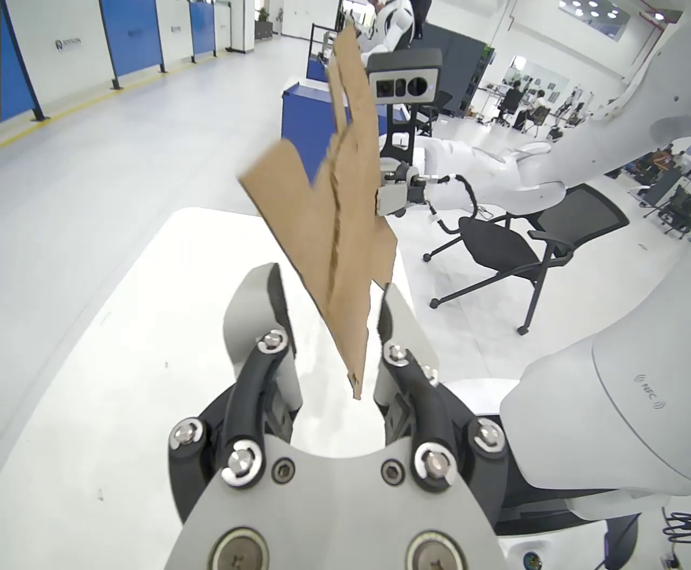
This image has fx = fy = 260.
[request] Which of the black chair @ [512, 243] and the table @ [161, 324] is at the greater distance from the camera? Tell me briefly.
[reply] The black chair is more distant.
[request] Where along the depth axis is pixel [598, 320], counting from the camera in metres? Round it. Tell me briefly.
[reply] Looks like 1.9m.
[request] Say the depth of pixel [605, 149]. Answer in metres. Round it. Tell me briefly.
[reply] It's 0.3m away.
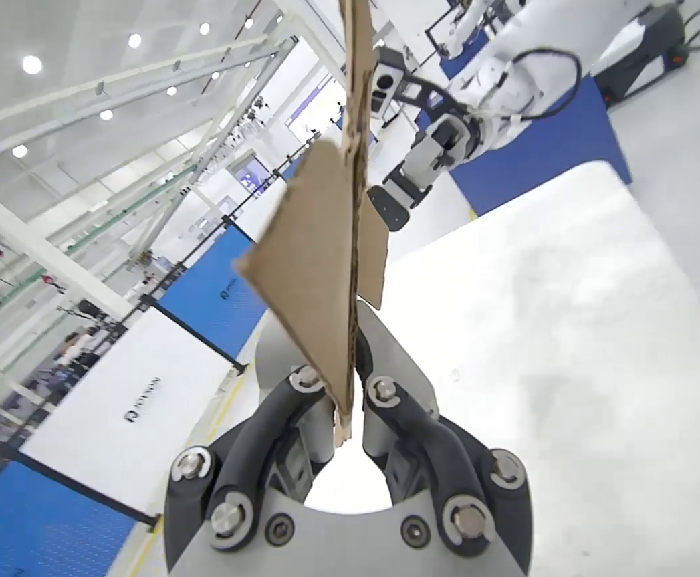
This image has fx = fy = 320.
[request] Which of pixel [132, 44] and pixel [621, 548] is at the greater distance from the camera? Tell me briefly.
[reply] Pixel [132, 44] is more distant.
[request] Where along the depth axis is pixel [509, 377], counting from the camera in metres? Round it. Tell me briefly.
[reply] Looks like 0.4m.
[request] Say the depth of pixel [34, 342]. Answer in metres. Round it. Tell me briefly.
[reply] It's 4.9m away.
